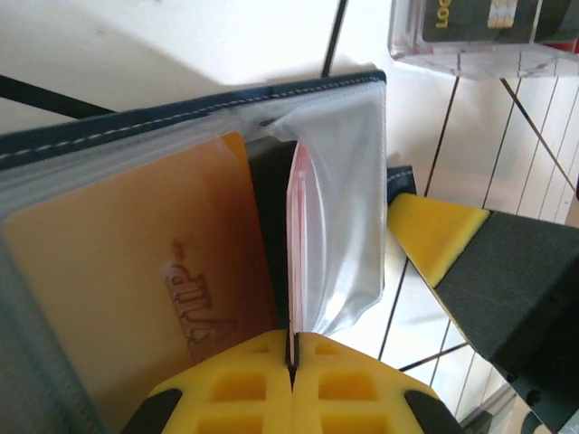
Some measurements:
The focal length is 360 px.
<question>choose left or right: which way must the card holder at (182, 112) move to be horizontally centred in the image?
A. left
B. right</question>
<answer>B</answer>
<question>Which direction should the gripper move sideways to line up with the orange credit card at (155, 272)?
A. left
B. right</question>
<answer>A</answer>
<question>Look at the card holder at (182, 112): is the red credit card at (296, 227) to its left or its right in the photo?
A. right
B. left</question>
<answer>A</answer>
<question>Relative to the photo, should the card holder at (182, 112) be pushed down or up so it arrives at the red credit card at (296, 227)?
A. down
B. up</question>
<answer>A</answer>
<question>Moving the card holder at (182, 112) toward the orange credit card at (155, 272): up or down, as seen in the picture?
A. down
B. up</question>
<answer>A</answer>
